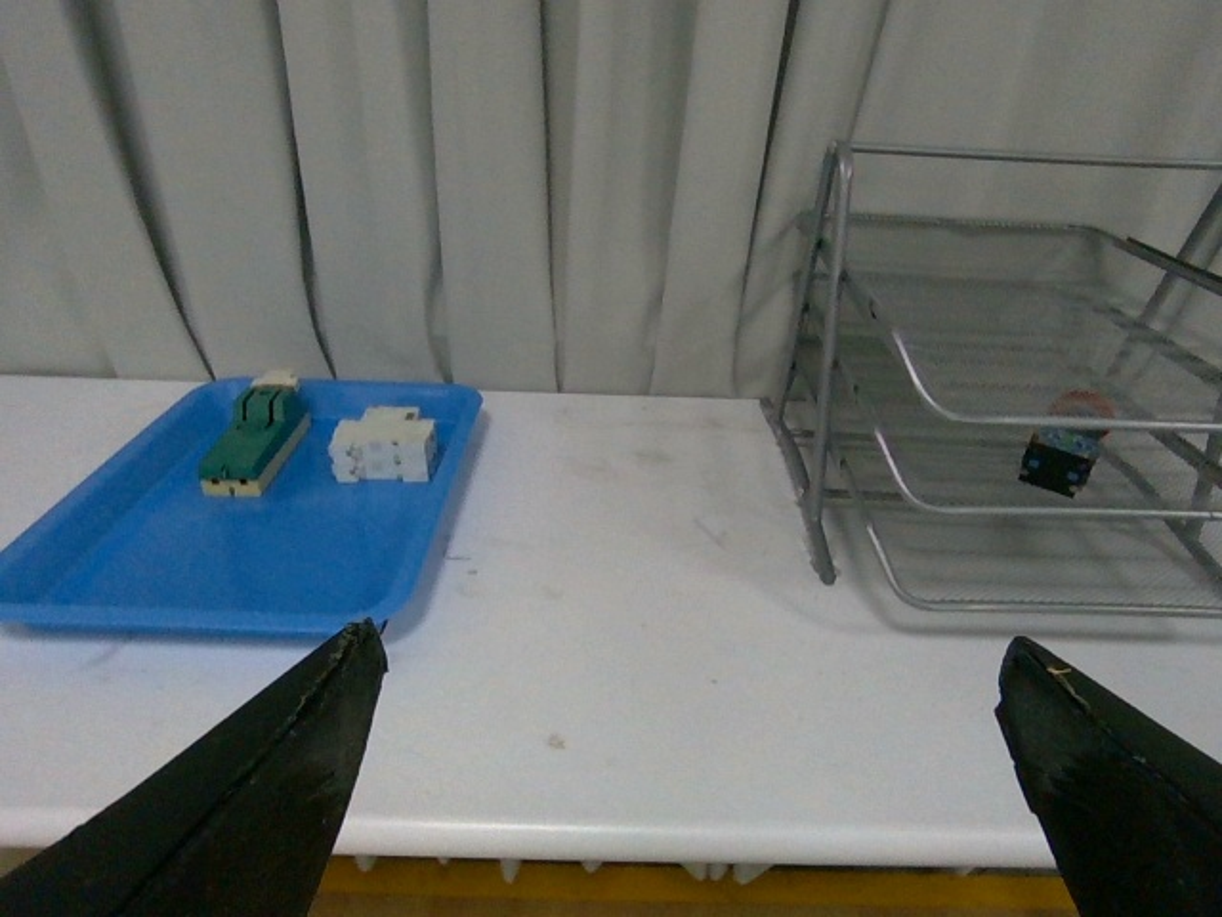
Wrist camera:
**Question:** Tell me if the green-and-beige block is wider than 100 mm. (Y/N)
**Answer:** N

**Question:** How far is the green-and-beige block at (251, 442) located from the flat blue tray at (172, 556)? Report lengths in mm. No need to be exact.
**Answer:** approximately 116 mm

